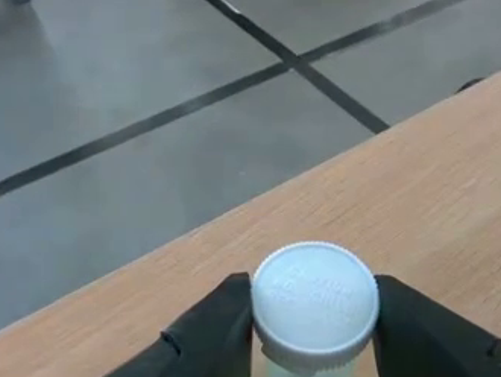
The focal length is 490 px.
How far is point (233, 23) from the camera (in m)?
2.207
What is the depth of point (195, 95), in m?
1.869
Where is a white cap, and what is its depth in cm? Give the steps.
Location: (313, 283)
Edge pixels: (309, 241), (323, 368)
Size in pixels = √((323 − 309)² + (368 − 241)²) = 128 px
Physical size ≈ 2.7 cm
Distance from the camera = focal length × physical size ÷ size in pixels = 490 × 2.7 ÷ 128 = 10.3 cm
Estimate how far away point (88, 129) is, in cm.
176.6
